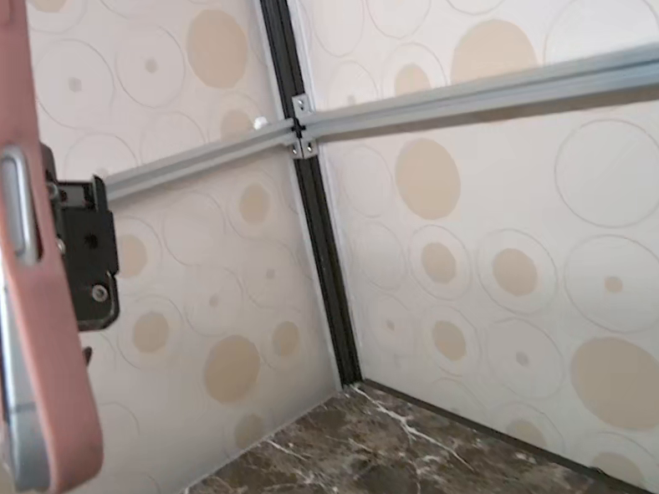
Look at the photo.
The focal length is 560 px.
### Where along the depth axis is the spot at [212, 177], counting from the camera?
The camera is 0.840m from the spot at [212, 177].

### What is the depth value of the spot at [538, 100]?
Looks like 0.650m.

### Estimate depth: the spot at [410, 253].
The spot at [410, 253] sits about 0.857m away.

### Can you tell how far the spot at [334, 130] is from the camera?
Depth: 0.857m.

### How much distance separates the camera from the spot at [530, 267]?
I'd estimate 0.719m.

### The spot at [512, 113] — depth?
It's about 0.676m away.

